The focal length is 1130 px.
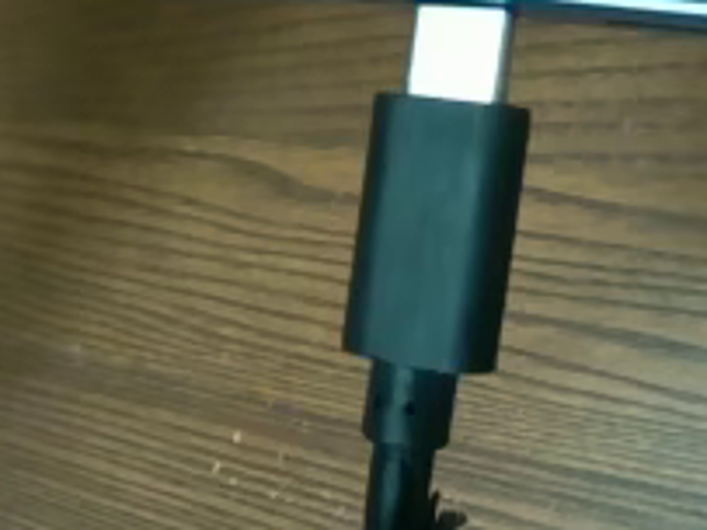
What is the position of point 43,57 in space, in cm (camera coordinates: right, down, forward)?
(-10.5, -7.1, 38.6)

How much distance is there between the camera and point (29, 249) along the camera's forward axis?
37.7 cm

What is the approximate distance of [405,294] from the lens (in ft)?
0.282

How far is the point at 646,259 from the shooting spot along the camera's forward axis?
0.901 ft

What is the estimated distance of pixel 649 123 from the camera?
0.913ft

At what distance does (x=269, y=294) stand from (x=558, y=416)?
0.093 m

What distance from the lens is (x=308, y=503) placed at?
312 millimetres

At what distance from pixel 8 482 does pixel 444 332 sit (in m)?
0.311

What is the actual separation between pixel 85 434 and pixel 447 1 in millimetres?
293

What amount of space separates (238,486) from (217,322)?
0.155ft

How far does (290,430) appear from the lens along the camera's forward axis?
1.043ft

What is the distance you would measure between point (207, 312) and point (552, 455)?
113 millimetres

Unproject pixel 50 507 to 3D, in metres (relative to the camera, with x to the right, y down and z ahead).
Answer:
(-0.093, 0.074, 0.357)

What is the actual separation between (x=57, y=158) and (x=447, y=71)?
0.310m

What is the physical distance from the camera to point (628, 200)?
278mm

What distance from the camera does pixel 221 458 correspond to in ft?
1.078

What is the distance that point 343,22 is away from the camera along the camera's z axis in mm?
327

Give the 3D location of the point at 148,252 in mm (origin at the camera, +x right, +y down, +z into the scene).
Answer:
(-63, -4, 352)
